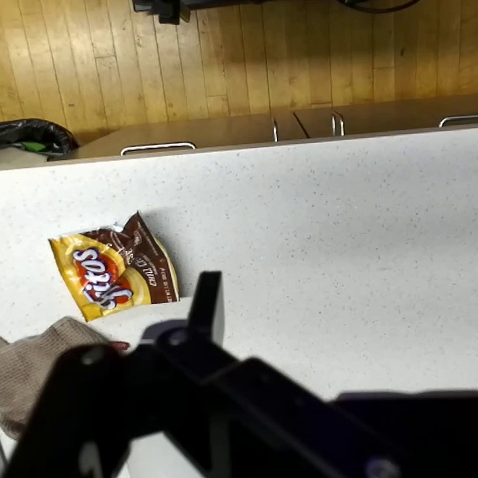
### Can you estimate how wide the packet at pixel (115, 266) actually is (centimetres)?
11.9 cm

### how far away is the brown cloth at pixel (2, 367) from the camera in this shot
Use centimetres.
57.3 cm

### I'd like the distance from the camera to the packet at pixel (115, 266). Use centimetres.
54.6 cm

